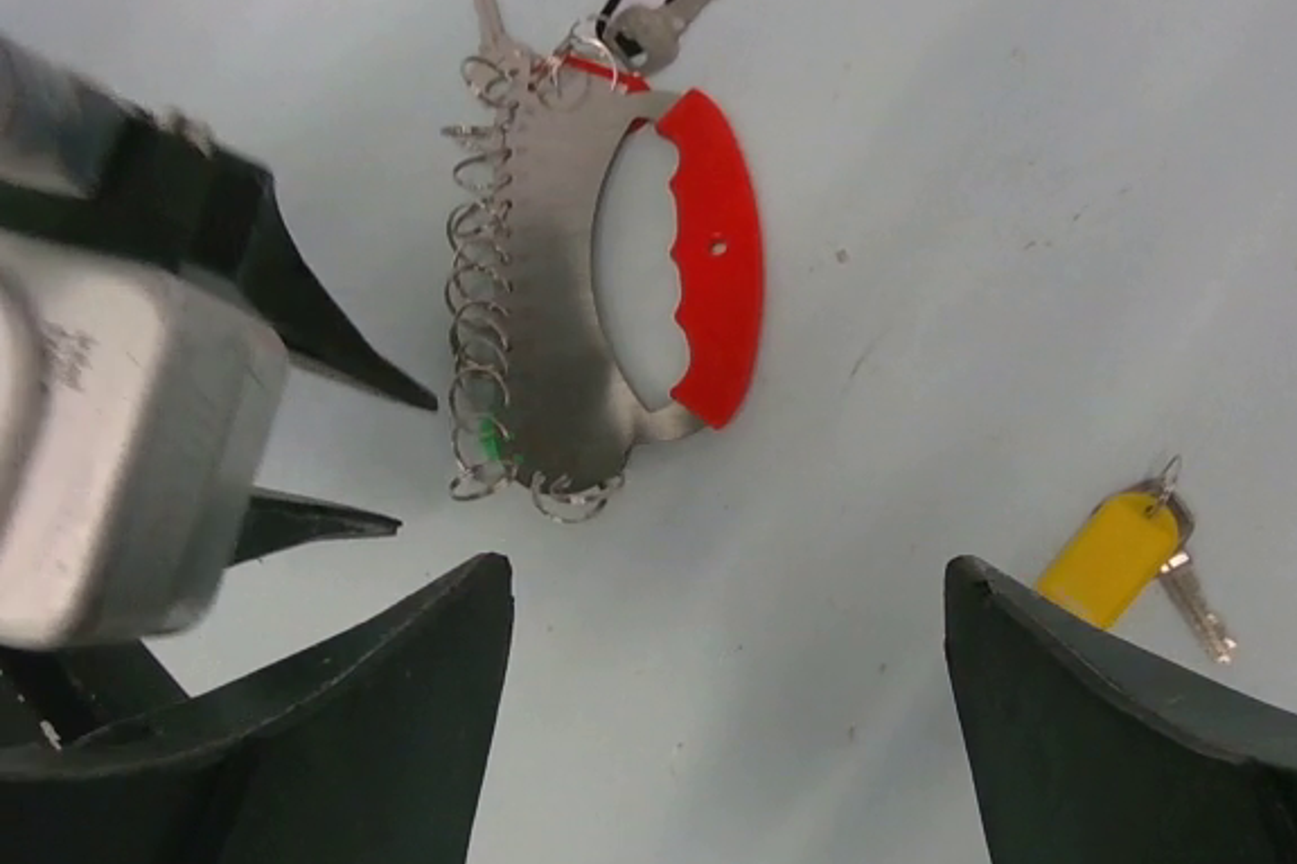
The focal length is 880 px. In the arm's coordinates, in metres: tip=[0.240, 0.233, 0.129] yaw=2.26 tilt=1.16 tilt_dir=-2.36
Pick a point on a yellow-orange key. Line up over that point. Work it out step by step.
Yellow-orange key: pixel (1119, 549)
Where the gripper would land: (802, 618)
Gap right in the picture ~ 0.088 m
Gap up in the picture ~ 0.016 m
Picture right, in the arm's axes = (cos(yaw), sin(yaw)) = (cos(2.26), sin(2.26)) = (-0.636, 0.772)
Picture up, in the arm's axes = (-sin(yaw), cos(yaw)) = (-0.772, -0.636)
Move = gap right * picture right + gap up * picture up = 0.088 * (-0.636, 0.772) + 0.016 * (-0.772, -0.636) = (-0.068, 0.058) m
Goal = tip + move = (0.240, 0.233) + (-0.068, 0.058) = (0.172, 0.291) m
Length of the move = sqrt((-0.068)**2 + 0.058**2) = 0.089 m
Lined up to begin with (within 0.02 m)? 0.089 >= 0.02, so no
